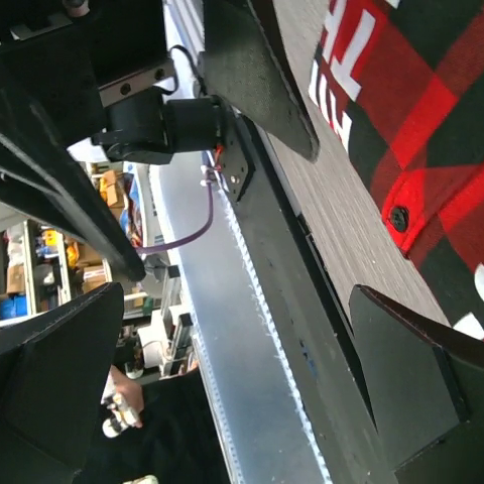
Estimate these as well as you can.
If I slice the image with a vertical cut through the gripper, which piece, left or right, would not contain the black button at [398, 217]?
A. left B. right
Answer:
A
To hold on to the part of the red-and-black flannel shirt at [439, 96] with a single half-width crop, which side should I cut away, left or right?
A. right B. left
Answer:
B
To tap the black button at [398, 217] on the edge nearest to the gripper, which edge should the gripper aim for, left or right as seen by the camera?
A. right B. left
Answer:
B
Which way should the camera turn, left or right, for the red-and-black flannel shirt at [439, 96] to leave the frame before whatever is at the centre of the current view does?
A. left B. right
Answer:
A
